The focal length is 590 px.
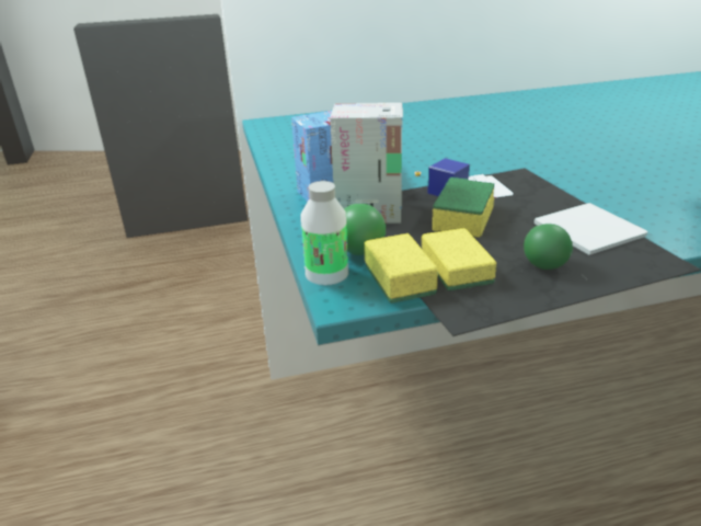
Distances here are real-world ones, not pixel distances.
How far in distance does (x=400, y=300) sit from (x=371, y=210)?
131mm

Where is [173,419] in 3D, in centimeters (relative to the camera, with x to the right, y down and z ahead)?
(-47.1, 41.6, 157.5)

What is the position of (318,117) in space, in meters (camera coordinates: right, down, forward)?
(-0.049, -0.219, 0.892)

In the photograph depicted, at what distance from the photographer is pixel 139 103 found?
7.306ft

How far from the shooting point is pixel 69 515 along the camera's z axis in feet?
4.360

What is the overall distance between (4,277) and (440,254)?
207.9 centimetres

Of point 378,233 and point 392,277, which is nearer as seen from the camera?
point 392,277

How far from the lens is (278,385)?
1.676 metres

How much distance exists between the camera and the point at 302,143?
2.880 feet

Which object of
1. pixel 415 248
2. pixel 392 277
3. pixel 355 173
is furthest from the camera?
pixel 355 173

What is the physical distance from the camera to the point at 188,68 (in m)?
2.211

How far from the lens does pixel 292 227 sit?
2.801ft

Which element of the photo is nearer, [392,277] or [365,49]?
[392,277]

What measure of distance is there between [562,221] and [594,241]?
63 mm

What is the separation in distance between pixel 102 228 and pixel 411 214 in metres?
2.056

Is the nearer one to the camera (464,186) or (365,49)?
(464,186)

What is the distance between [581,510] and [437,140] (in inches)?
34.00

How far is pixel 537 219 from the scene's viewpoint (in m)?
0.831

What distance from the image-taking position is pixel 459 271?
683mm

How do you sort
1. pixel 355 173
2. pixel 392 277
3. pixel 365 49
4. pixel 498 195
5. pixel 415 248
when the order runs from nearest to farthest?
pixel 392 277, pixel 415 248, pixel 355 173, pixel 498 195, pixel 365 49

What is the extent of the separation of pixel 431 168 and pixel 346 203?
0.524 feet

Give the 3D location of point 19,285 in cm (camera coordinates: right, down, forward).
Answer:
(-122.3, 8.3, 218.2)

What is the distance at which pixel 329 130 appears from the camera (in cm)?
86.6
